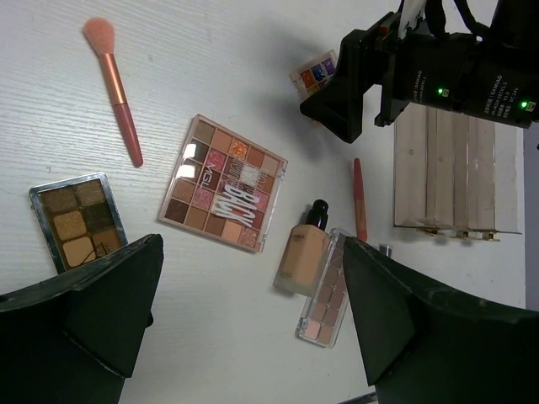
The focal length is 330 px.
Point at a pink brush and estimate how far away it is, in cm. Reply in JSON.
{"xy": [114, 76], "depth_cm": 26.0}
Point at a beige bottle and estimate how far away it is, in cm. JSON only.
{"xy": [304, 252], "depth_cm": 33.2}
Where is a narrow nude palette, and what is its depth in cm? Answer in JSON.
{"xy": [325, 290], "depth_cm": 37.8}
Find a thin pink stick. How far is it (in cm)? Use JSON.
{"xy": [359, 199], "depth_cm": 40.9}
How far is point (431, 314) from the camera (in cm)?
6.9
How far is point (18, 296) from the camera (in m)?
0.078
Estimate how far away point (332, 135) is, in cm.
39.6
